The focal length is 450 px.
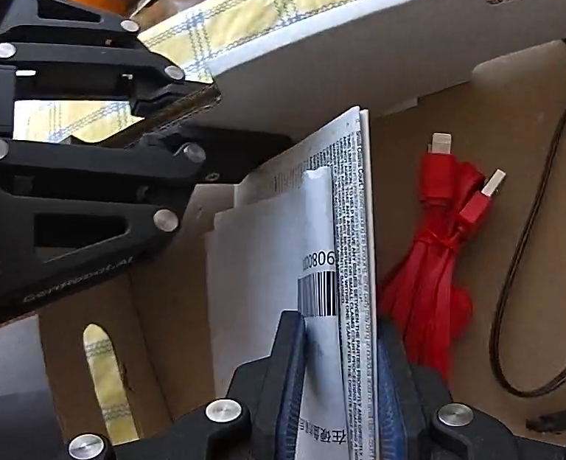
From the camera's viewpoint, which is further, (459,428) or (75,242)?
(75,242)

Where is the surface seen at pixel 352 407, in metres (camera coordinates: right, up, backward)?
(0.017, -0.045, -0.108)

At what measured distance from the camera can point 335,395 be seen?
11.3 centimetres

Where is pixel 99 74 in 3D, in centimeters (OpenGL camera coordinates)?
(-6.3, 5.1, -13.7)

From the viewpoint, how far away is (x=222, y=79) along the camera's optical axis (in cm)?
13.1

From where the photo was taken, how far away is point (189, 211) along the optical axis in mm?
188

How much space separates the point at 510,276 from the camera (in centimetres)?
14.5

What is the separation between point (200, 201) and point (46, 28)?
0.093 metres

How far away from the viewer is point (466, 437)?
0.232 feet

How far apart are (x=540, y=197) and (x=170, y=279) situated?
14.9cm

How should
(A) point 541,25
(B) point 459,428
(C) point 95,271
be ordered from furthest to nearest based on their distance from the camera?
1. (A) point 541,25
2. (C) point 95,271
3. (B) point 459,428

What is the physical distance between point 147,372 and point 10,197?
0.333 ft

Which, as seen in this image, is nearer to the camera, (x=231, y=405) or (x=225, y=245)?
(x=231, y=405)

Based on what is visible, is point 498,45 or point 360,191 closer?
point 360,191

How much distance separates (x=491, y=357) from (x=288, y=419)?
0.301 feet

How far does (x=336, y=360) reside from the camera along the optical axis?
114 mm

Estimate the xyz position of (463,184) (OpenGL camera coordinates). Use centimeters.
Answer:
(5.8, 1.4, -13.8)

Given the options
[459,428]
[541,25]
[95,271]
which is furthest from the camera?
[541,25]

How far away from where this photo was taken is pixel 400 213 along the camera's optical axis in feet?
0.540

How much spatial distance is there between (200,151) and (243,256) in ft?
0.134

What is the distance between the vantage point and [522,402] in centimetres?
13.9

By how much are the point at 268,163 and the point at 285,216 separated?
0.089 feet

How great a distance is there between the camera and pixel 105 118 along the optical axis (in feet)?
0.679
